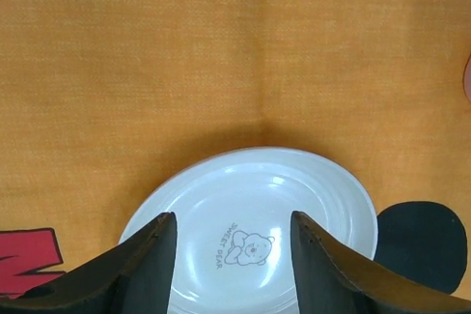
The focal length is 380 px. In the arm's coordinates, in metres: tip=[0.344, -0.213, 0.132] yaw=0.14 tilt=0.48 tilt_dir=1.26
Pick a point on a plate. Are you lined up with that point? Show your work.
Plate: at (232, 202)
Spot straight below the gripper: (196, 131)
Offset right in the picture ≈ 0.023 m
Offset up in the picture ≈ -0.056 m
Picture right, in the arm's axes = (cos(yaw), sin(yaw)) = (cos(0.14), sin(0.14)) = (0.990, 0.140)
Picture up, in the arm's axes = (-sin(yaw), cos(yaw)) = (-0.140, 0.990)
Move = offset right · picture right + offset up · picture up = 0.023 · (0.990, 0.140) + (-0.056) · (-0.140, 0.990) = (0.031, -0.052) m
New position = tip + move = (0.344, -0.213) + (0.031, -0.052) = (0.375, -0.265) m
Length of the move = √(0.031² + (-0.052)²) = 0.061 m
Lined up (within 0.02 m)? 0.061 ≥ 0.02, so no
